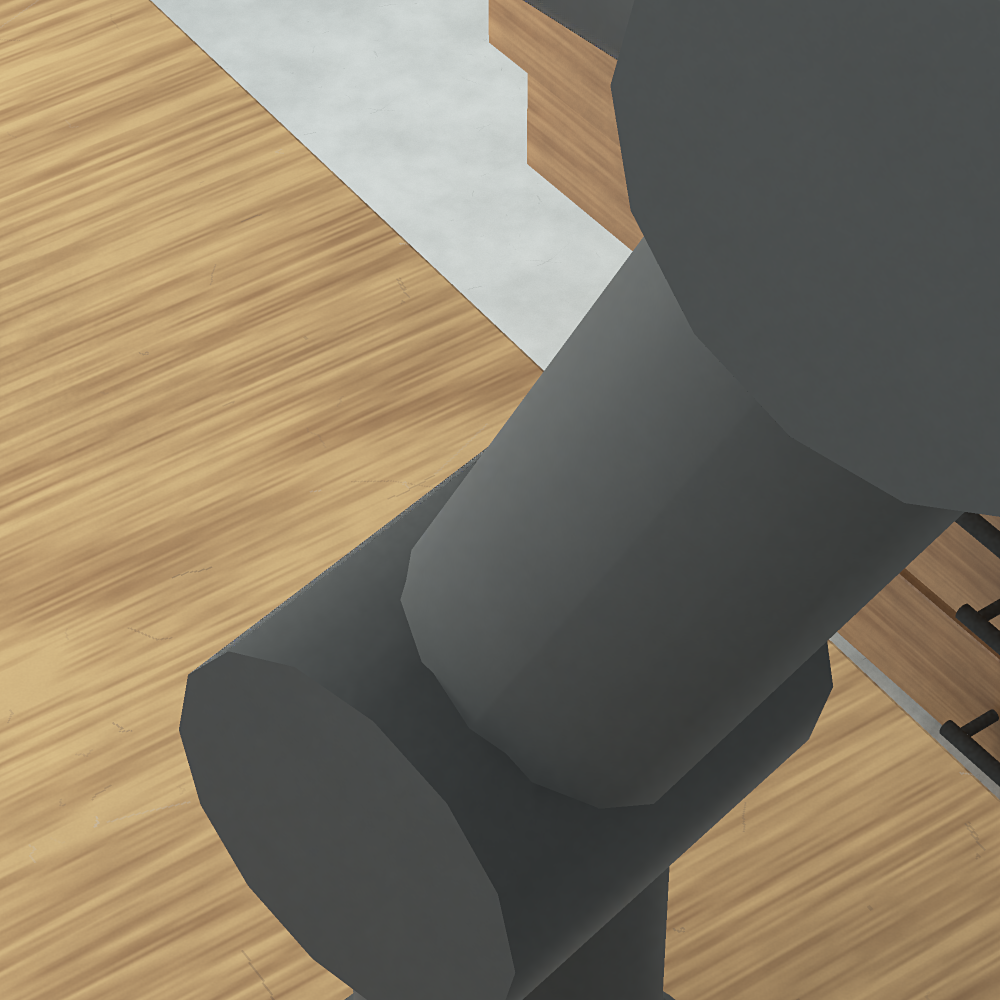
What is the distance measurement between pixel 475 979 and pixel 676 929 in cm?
24.2

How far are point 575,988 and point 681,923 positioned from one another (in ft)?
0.624

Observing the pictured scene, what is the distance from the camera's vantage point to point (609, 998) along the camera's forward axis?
68.8 cm

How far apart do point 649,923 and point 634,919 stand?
0.039 feet

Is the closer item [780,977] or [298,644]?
[298,644]

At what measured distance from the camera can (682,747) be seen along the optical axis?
0.597 metres

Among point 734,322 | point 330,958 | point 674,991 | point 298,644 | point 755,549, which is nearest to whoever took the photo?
point 734,322

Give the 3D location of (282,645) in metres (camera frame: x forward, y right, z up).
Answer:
(0.620, -0.043, -0.029)

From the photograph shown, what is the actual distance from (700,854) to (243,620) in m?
0.162

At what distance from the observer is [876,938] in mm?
860

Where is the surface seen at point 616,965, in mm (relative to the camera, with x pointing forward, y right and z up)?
(682, 25, -101)

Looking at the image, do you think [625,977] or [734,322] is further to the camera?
[625,977]

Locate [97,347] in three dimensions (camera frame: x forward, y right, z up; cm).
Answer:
(103.8, -13.3, 5.0)

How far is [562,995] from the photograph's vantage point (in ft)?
2.222

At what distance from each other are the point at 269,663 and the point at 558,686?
0.219 ft

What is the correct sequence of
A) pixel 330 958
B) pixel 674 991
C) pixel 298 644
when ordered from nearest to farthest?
pixel 298 644
pixel 330 958
pixel 674 991

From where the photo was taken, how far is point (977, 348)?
0.428 metres

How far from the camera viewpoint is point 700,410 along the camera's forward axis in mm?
504

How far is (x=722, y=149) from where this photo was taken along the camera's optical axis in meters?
0.442

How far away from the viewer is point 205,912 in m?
0.867

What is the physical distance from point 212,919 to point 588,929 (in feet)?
0.810

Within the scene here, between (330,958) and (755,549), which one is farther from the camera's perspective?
(330,958)

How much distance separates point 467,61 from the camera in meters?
2.474
